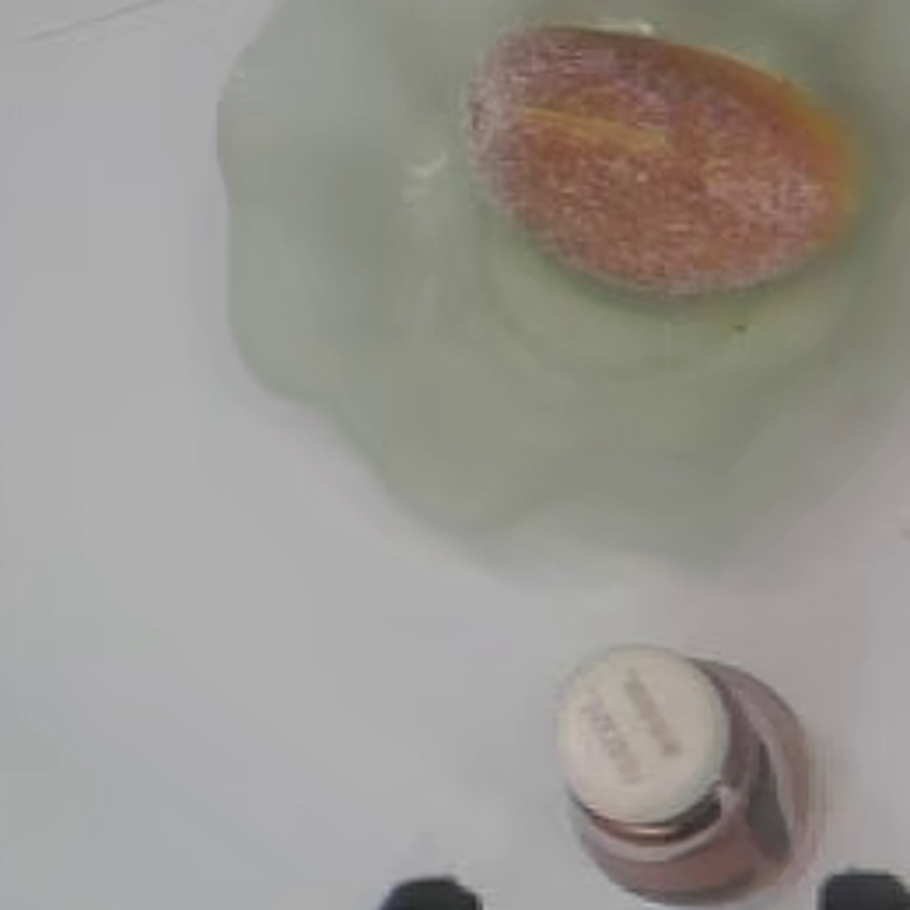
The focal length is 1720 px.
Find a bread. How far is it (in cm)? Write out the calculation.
Pixel: (659, 166)
Edge pixels: (469, 123), (853, 214)
Size in pixels = sqrt((853 - 469)^2 + (214 - 123)^2) = 395 px
Actual size: about 11.1 cm
Distance = focal length * actual size / size in pixels = 1720 * 11.1 / 395 = 48.3 cm
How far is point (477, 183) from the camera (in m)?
0.521
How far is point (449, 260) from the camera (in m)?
0.517
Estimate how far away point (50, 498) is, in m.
0.525
